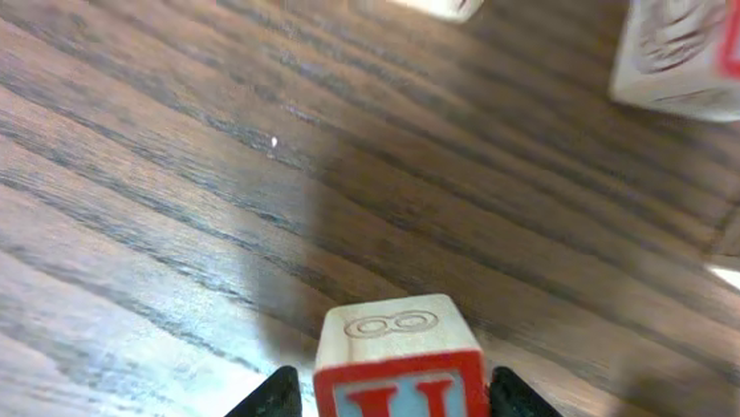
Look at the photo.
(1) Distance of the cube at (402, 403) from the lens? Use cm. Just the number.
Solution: 7.5
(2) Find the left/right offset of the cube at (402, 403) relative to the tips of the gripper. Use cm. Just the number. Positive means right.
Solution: 0.3
